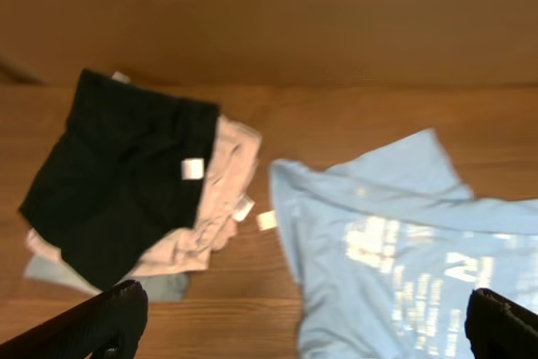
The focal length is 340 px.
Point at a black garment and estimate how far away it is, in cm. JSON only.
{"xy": [111, 196], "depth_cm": 43.5}
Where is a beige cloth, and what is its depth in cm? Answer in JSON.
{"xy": [179, 253], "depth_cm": 45.8}
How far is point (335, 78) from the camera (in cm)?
60.6
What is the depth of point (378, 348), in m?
0.480
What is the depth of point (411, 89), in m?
0.627
